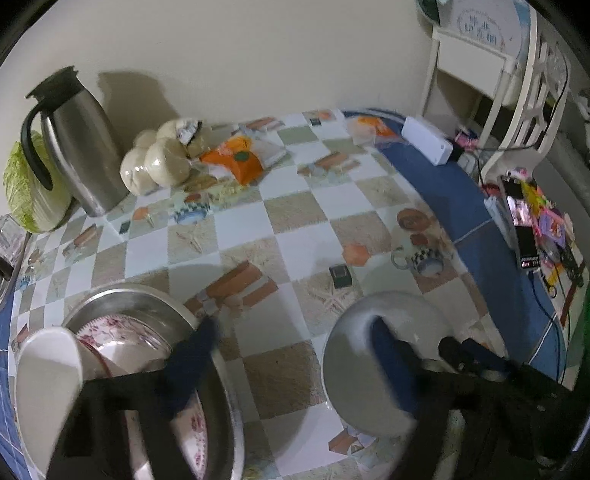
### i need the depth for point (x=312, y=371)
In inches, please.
7.2in

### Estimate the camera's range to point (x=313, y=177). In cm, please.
32.9cm

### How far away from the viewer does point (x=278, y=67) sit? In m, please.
0.363m

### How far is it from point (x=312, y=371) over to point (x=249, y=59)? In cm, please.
48.9cm

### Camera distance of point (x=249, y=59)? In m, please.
0.334m

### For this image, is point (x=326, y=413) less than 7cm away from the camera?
no

